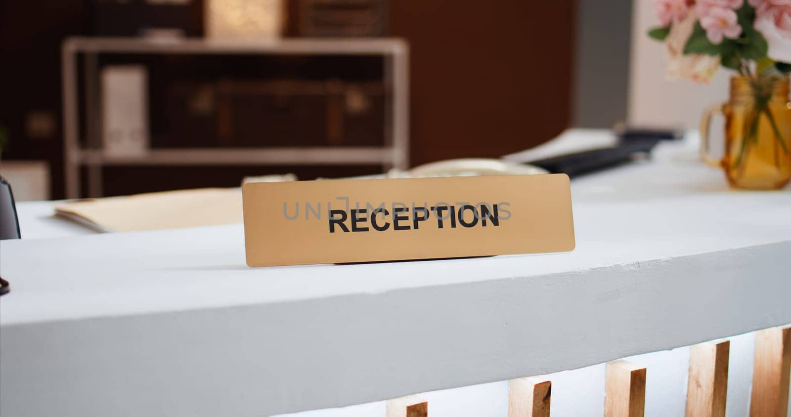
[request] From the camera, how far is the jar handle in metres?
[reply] That's 1.37 m.
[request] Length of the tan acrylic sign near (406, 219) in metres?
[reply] Somewhere around 0.27 m.
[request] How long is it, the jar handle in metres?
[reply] Probably 0.07 m.
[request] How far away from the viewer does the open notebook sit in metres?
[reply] About 1.18 m.
